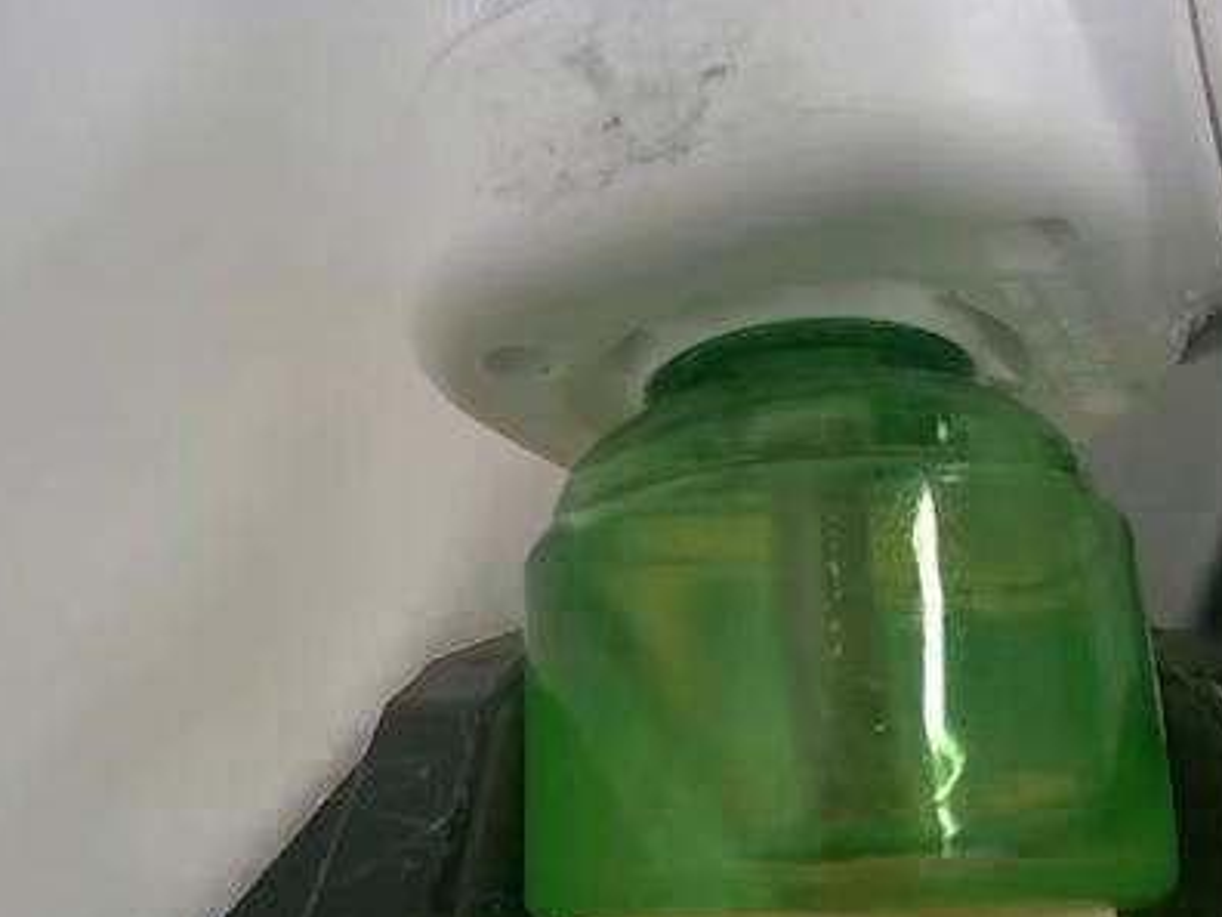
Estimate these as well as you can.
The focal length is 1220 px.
- the green liquid bottle breadth: 3.8 centimetres.
